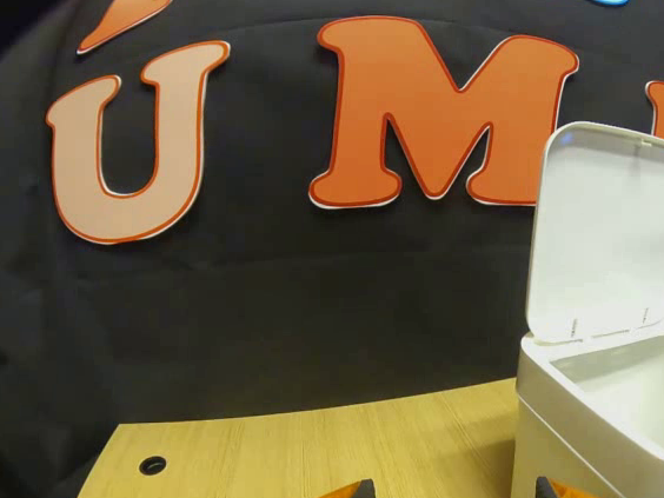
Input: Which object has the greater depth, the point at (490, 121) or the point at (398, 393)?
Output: the point at (398, 393)
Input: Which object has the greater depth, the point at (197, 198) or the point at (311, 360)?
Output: the point at (311, 360)
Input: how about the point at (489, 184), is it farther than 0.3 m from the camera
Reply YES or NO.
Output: YES
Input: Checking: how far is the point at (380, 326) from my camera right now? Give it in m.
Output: 0.550 m
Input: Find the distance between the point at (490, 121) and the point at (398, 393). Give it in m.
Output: 0.510 m
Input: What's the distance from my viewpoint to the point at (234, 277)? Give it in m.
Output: 0.515 m
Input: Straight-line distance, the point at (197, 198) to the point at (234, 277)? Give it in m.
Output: 0.133 m
